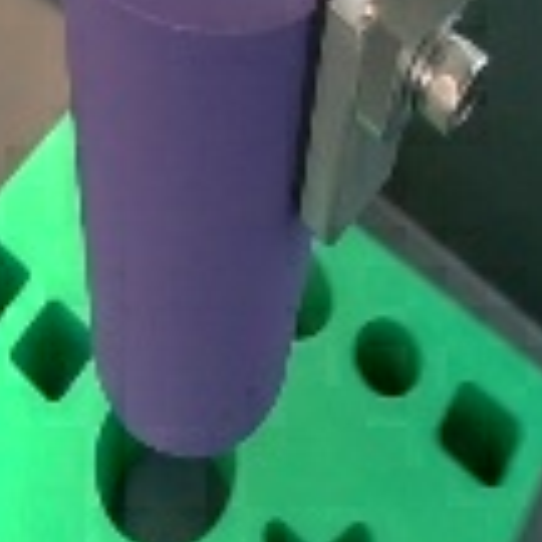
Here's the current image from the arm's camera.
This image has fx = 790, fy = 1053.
- The spot at (414,132) vs the spot at (298,17), which is nearer the lens?
- The spot at (298,17).
- Camera-to-spot at (153,87) range (centimeters)?
- Around 11.4 centimeters.
- I'd like to know the distance between the spot at (469,524) and the spot at (479,494). [centimeters]
- Around 1.0 centimeters.
- depth from camera for the spot at (469,524)
[centimeters]
- Around 28.7 centimeters.
- So is the spot at (479,494) further from the camera than 60 centimeters, would you say?
- No.
- What is the depth value of the spot at (42,494) (centimeters)?
- Around 28.0 centimeters.
- Camera distance of the spot at (489,414) (centimeters)?
- Around 31.6 centimeters.
